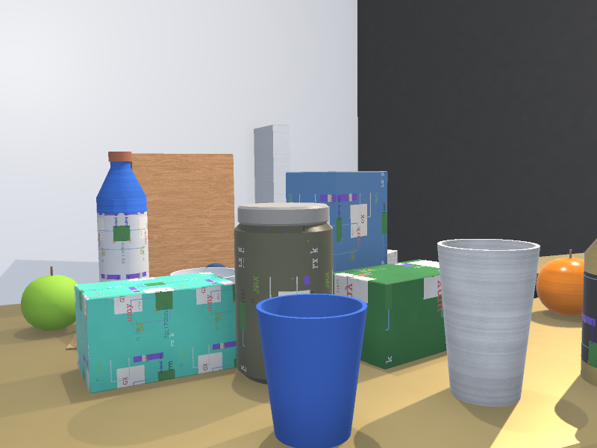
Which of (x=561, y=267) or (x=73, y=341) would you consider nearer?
(x=73, y=341)

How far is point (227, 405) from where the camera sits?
42.7 centimetres

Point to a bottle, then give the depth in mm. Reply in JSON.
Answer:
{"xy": [122, 222], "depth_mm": 751}

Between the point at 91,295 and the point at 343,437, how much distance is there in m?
0.228

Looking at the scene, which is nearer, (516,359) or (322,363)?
(322,363)

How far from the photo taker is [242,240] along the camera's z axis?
1.527ft

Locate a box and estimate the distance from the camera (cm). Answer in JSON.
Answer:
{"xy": [154, 329], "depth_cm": 47.2}

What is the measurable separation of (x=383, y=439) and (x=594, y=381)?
20.0cm

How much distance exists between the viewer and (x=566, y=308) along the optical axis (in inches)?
25.88

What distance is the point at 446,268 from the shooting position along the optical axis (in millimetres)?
425

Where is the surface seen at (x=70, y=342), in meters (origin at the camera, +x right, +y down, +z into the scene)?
(-0.230, 0.119, 0.586)

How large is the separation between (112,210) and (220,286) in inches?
12.36

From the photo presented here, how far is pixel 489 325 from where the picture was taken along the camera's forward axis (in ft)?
1.341

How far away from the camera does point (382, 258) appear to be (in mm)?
626

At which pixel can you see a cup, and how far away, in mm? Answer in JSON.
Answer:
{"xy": [487, 316], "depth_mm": 408}

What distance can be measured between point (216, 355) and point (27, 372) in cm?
16.4

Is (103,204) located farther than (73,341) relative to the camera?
Yes

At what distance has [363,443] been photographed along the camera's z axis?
364 millimetres

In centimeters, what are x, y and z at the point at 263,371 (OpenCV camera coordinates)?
(-2.8, 11.7, 46.2)

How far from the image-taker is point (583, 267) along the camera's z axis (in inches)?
25.80
